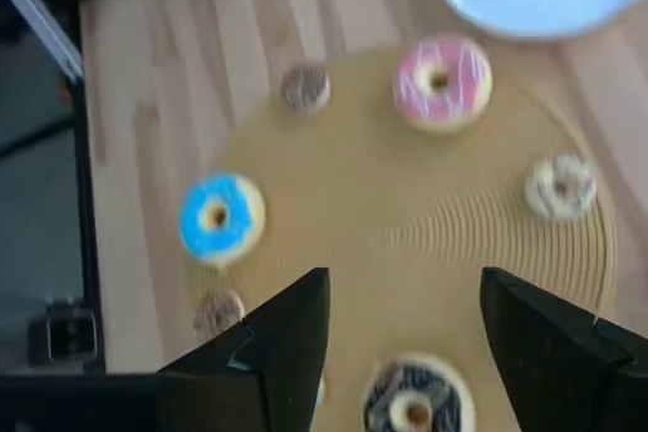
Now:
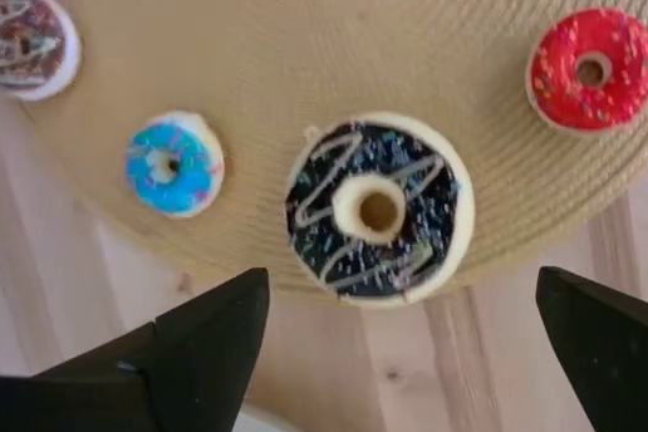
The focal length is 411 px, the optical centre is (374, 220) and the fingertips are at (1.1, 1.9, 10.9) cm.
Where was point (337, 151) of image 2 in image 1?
[391, 380]
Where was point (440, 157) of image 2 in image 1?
[450, 386]
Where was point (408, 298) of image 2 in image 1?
out of view
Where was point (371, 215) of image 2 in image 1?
[413, 414]
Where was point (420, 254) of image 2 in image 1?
out of view
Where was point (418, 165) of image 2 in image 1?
[438, 390]
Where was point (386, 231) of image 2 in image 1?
[422, 425]
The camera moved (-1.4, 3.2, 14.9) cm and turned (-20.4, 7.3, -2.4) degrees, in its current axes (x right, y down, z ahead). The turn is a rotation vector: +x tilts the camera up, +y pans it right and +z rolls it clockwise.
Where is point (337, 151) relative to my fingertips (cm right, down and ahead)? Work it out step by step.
Same point in image 1: (391, 380)
Lens distortion: small
With the camera's turn undone = (391, 380) rotated by (20.4, -7.3, 2.4) degrees = (335, 226)
Parallax in y = 226 − 151 = 75 px
Pixels from centre = 226 − 220 = 6 px
Depth = (focal length × move down − pixels from centre × move ahead) / parallax = (411 × 3.2 − 6 × 14.9) / 75 = (1315.2 − 89.4) / 75 = 1225.8 / 75 = 16.3 cm
Right of the camera = (x − centre x) × depth / focal length = (337 − 374) × 16.3 / 411 = -1.5 cm
Down from the camera = (y − centre y) × depth / focal length = (151 − 220) × 16.3 / 411 = -2.7 cm
Offset = (right, down, depth) − fingertips = (-1.5, -2.7, 16.3) − (1.1, 1.9, 10.9) = (-2.6, -4.6, 5.4) cm
Between the fingers? no
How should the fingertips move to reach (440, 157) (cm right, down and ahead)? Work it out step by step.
Same point in image 1: (450, 386)
Lens distortion: small
With the camera's turn undone = (450, 386) rotated by (20.4, -7.3, 2.4) degrees = (389, 232)
Parallax in y = 232 − 157 = 75 px
Pixels from centre = 232 − 220 = 12 px
Depth = (focal length × move down − pixels from centre × move ahead) / parallax = (411 × 3.2 − 12 × 14.9) / 75 = (1315.2 − 178.8) / 75 = 1136.4 / 75 = 15.2 cm
Right of the camera = (x − centre x) × depth / focal length = (440 − 374) × 15.2 / 411 = 2.4 cm
Down from the camera = (y − centre y) × depth / focal length = (157 − 220) × 15.2 / 411 = -2.3 cm
Offset = (right, down, depth) − fingertips = (2.4, -2.3, 15.2) − (1.1, 1.9, 10.9) = (1.3, -4.2, 4.3) cm
Between the fingers? no
